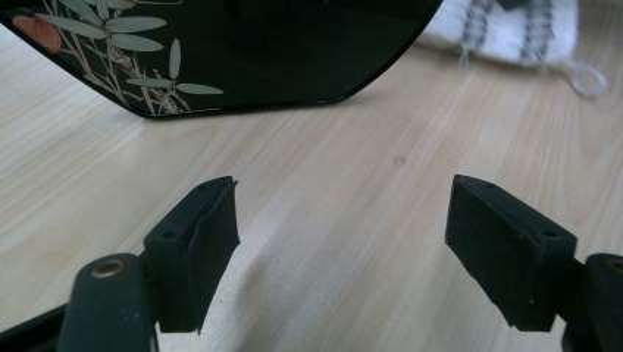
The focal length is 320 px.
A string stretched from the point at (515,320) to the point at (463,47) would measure 18 centimeters.
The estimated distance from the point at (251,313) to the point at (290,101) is 10 centimeters.
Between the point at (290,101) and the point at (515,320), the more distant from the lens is the point at (290,101).
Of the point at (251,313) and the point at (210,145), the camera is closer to the point at (251,313).
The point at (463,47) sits 20 centimeters from the camera.
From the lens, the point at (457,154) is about 16 centimeters away.
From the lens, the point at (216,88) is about 15 centimeters away.
